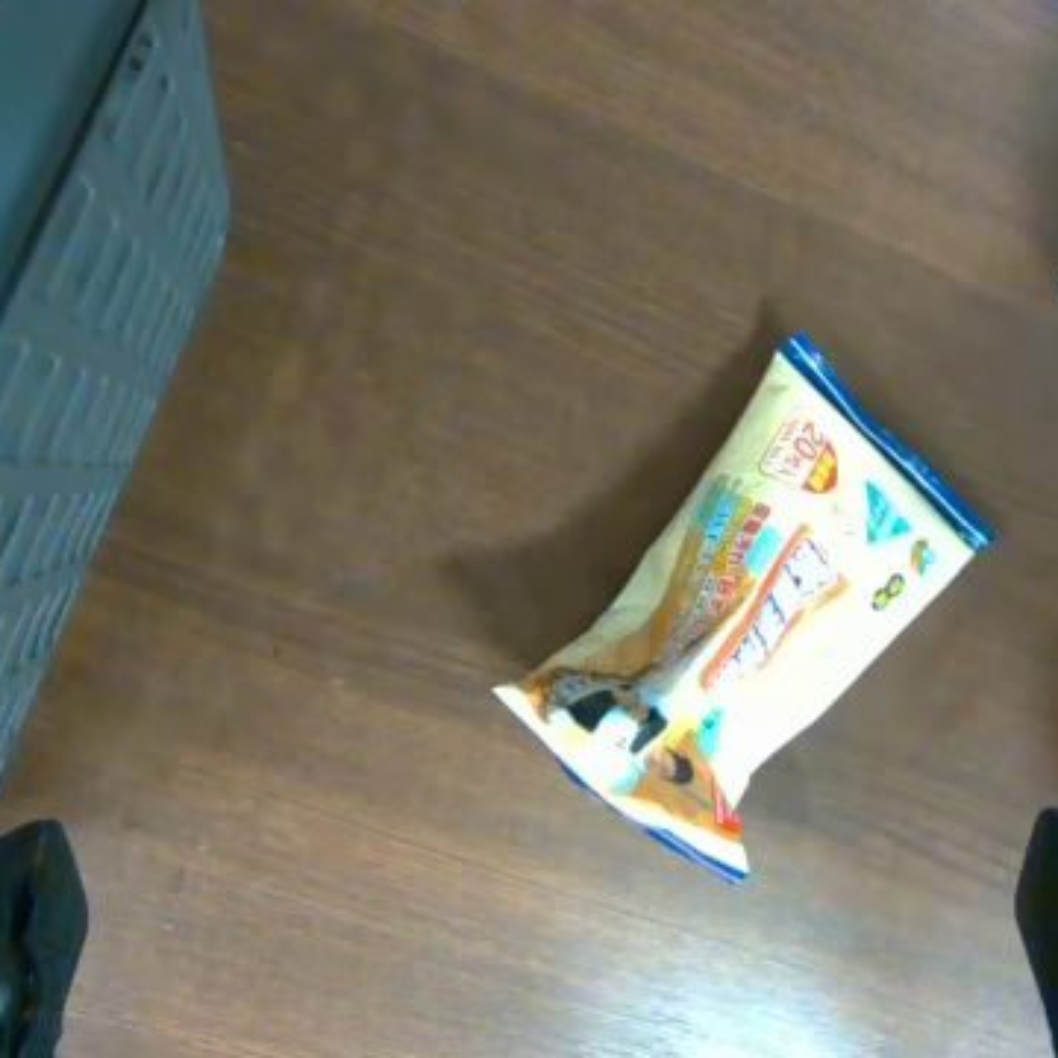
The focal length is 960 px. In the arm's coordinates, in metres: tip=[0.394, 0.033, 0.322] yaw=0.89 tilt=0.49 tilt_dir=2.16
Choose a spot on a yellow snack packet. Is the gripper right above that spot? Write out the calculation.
Yellow snack packet: at (821, 539)
Where the gripper would land: (438, 614)
Offset right in the picture ≈ 0.163 m
Offset up in the picture ≈ 0.036 m
Picture right, in the arm's axes = (cos(yaw), sin(yaw)) = (cos(0.89), sin(0.89)) = (0.629, 0.777)
Picture up, in the arm's axes = (-sin(yaw), cos(yaw)) = (-0.777, 0.629)
Move = offset right × picture right + offset up × picture up = 0.163 × (0.629, 0.777) + 0.036 × (-0.777, 0.629) = (0.075, 0.149) m
New position = tip + move = (0.394, 0.033) + (0.075, 0.149) = (0.469, 0.182) m
Length of the move = √(0.075² + 0.149²) = 0.167 m
Lined up (within 0.02 m)? 0.167 ≥ 0.02, so no
